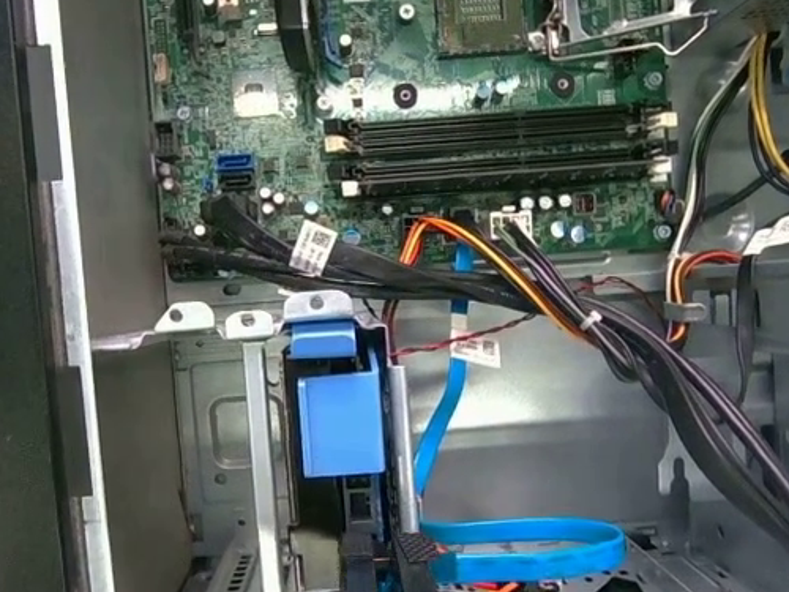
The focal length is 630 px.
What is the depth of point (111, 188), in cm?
23.1
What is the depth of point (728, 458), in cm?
19.9
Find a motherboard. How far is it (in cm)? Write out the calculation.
Pixel: (352, 84)
Edges: (152, 95), (666, 95)
Size in the image = 666 − 152 = 514 px
Real size ≈ 24.5 cm
Depth = focal length × real size / size in the image = 630 × 24.5 / 514 = 30.0 cm
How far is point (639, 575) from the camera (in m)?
0.286
